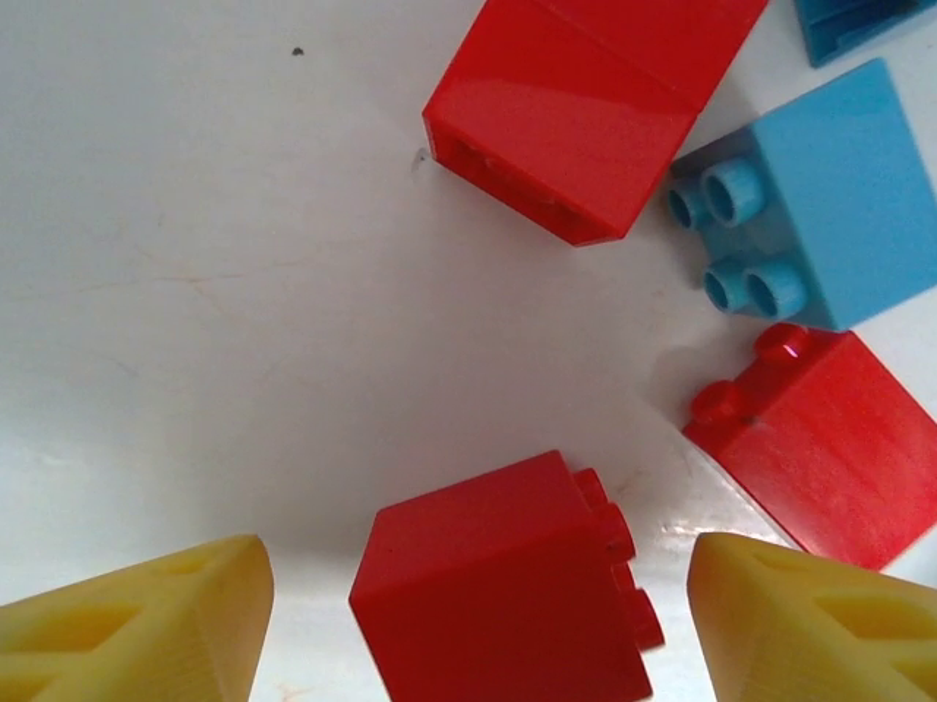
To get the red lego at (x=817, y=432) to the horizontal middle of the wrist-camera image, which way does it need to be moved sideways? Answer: Left.
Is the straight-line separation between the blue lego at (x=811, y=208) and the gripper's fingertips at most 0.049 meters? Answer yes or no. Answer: No.
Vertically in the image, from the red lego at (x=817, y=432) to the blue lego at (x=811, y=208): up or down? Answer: Up.
